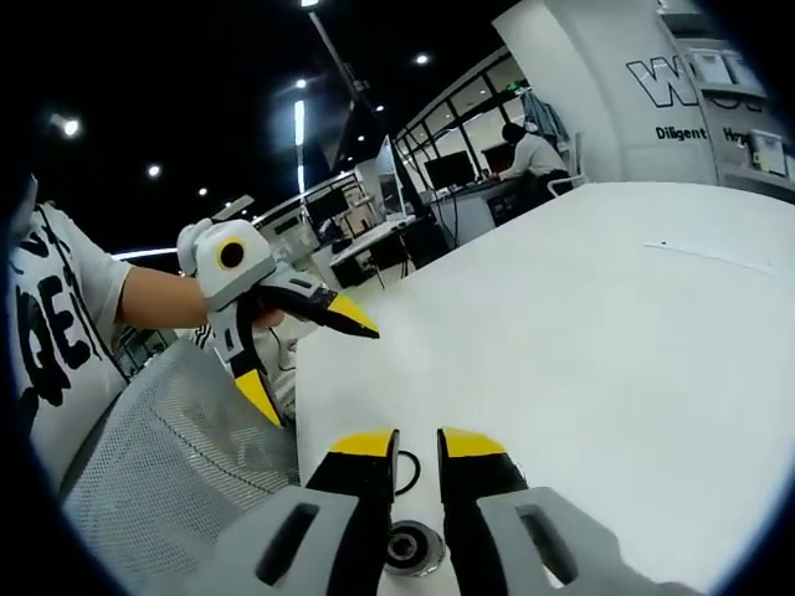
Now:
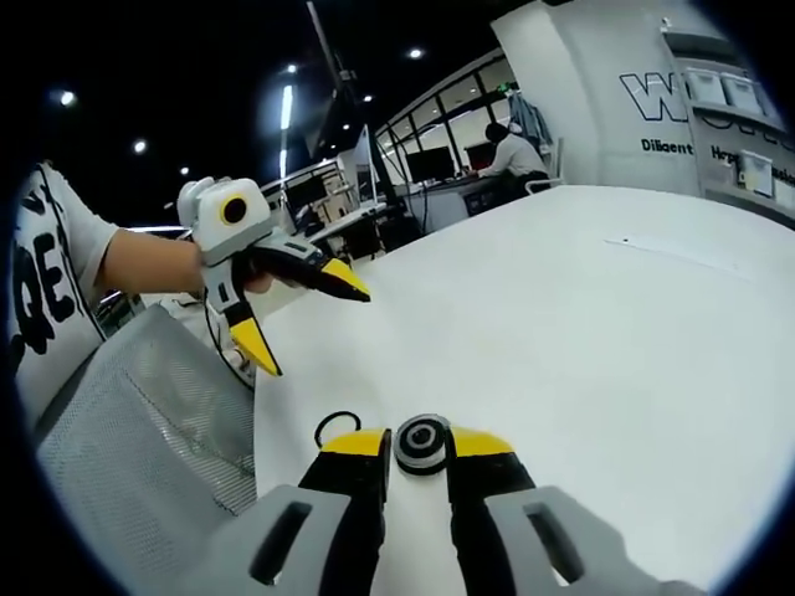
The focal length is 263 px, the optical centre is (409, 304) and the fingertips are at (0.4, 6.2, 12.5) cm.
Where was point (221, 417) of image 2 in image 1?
[259, 450]
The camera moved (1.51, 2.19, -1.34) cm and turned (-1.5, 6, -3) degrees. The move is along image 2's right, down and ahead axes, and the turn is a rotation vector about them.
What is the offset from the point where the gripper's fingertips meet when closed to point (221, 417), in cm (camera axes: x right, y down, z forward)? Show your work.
In image 1: (259, 450)
Lens distortion: too large to triangulate
Depth by eye ≈ 22.7 cm
Right of the camera ≈ -21.8 cm
Down from the camera ≈ 13.3 cm
From the fingertips = (right, down, depth) − fingertips = (-21.8, 13.3, 22.7) − (0.4, 6.2, 12.5) = (-22.2, 7.1, 10.2) cm
Would the fingertips close on that exact spot? no
